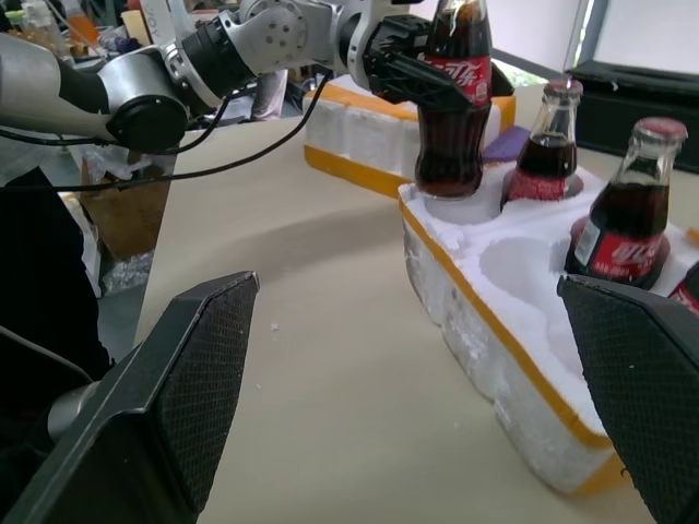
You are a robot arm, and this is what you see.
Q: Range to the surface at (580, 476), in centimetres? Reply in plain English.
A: That's 24.4 cm.
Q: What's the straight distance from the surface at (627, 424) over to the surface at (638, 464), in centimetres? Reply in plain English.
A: About 0.6 cm apart.
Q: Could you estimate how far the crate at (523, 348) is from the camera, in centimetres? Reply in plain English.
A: I'd say 24.4 cm.
